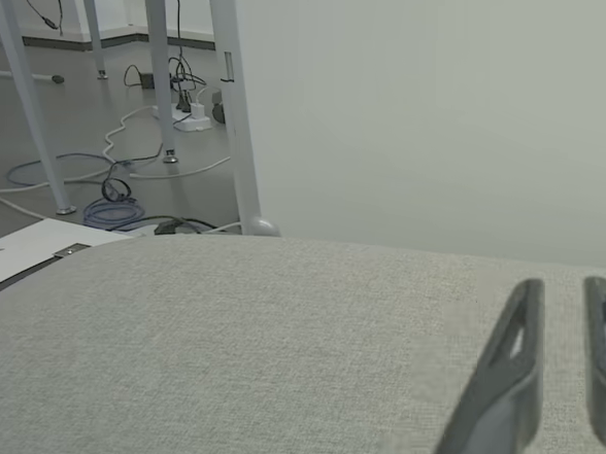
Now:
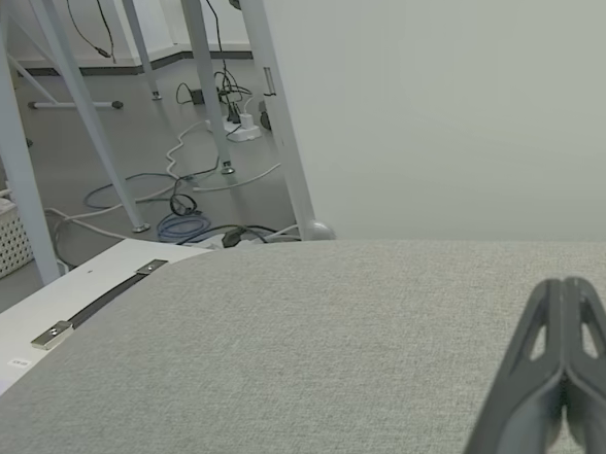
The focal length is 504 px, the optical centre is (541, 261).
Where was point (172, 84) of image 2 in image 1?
[121, 65]
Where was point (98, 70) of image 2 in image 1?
[42, 42]
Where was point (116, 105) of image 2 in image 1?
[57, 79]
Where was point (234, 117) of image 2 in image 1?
[184, 106]
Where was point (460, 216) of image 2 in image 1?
[417, 228]
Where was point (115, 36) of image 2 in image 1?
[66, 9]
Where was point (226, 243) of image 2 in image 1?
[158, 232]
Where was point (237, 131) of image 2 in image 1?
[186, 120]
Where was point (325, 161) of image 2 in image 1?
[279, 156]
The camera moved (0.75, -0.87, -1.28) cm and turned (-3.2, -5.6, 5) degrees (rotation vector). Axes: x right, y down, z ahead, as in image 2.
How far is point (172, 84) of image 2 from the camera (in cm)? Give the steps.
Same point in image 1: (121, 65)
Lens distortion: too large to triangulate
Estimated depth ≈ 219.8 cm
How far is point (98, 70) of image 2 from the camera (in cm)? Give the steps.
Same point in image 1: (42, 42)
Lens distortion: too large to triangulate
Estimated depth ≈ 221.9 cm
